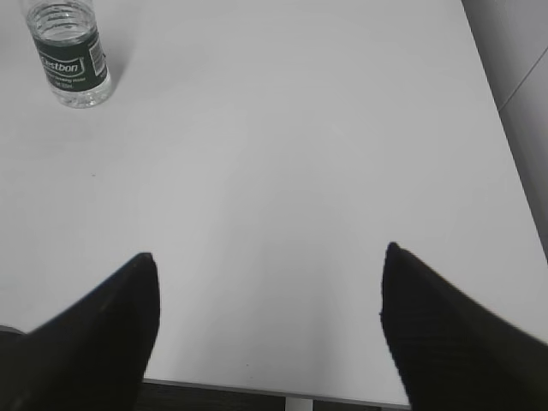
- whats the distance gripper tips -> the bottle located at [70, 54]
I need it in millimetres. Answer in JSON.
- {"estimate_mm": 382}
